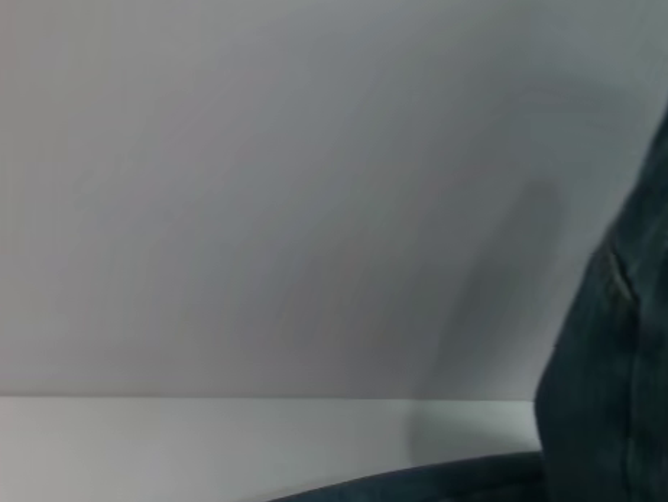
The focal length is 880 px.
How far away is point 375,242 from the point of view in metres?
0.341

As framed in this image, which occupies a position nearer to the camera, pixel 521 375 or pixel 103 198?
pixel 103 198

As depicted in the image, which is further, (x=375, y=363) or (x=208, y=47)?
(x=375, y=363)

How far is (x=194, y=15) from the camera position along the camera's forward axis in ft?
0.881

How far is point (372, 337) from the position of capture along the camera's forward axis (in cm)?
37.1

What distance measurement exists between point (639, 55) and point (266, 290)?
0.164 m

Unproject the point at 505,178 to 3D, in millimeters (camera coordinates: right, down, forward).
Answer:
(66, -28, 340)

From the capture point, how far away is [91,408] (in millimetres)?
341

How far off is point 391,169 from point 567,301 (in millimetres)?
120

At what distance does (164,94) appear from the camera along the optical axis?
0.921 ft

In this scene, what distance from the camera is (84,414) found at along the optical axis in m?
0.337

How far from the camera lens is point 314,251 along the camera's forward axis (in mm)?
335

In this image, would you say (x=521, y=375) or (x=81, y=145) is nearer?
(x=81, y=145)

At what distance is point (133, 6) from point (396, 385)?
0.207 metres

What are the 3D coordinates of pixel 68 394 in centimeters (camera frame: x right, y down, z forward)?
(-10.2, 5.5, 34.3)

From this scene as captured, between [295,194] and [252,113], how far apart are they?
3.8cm

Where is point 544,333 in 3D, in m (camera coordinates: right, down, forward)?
(0.095, 0.037, 0.401)

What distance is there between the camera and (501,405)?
417 millimetres

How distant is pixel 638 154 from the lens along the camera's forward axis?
0.353m

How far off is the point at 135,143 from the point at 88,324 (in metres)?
0.077

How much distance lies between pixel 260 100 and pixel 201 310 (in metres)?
0.090
